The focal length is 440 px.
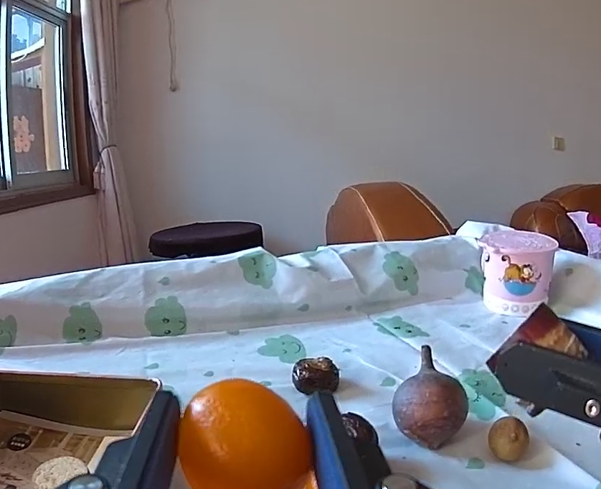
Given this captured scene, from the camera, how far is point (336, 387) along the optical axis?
0.330 metres

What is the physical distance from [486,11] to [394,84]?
880 mm

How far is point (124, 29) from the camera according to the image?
2410mm

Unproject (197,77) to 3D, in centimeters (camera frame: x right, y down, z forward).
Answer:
(-59.5, -102.9, 248.3)

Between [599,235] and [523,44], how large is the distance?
4.383ft

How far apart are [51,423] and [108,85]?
232.5cm

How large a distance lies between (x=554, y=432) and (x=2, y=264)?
70.31 inches

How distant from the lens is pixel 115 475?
7.4cm

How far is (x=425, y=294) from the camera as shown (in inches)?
20.60

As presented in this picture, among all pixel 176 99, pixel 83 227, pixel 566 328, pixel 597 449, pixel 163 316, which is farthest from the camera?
pixel 176 99

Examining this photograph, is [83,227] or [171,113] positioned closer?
[83,227]

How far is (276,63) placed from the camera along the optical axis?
8.129 ft

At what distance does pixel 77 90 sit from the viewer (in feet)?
6.946

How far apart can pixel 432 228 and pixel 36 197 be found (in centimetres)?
163.4

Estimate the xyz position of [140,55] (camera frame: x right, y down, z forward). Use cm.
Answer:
(-95.8, -121.0, 244.3)

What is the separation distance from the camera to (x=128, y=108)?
2.490 m

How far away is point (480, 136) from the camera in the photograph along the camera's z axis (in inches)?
100.42

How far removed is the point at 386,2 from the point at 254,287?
8.358 ft

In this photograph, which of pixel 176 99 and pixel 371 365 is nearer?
pixel 371 365

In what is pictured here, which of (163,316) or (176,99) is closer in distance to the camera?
(163,316)

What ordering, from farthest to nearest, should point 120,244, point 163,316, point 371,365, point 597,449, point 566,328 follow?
point 120,244
point 163,316
point 371,365
point 597,449
point 566,328

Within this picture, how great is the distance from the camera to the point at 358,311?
0.492 metres

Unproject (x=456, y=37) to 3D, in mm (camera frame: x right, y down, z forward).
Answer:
(1012, -1313, 2440)
